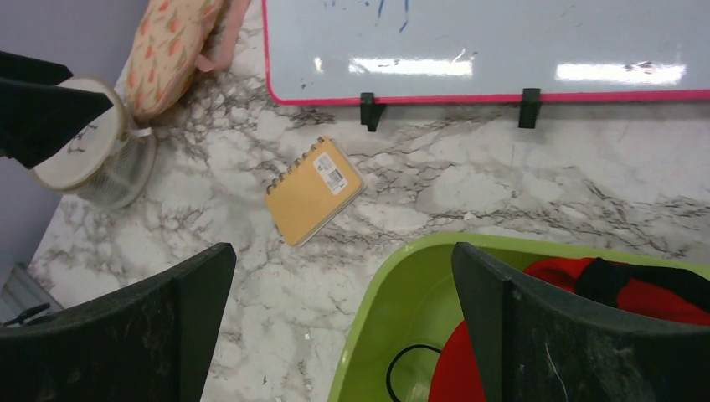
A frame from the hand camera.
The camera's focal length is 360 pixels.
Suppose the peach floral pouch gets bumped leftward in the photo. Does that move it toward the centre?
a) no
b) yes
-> a)
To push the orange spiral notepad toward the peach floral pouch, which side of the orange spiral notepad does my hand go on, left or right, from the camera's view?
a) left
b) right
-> b)
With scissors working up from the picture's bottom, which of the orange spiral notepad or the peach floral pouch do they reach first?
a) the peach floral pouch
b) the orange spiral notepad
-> b)
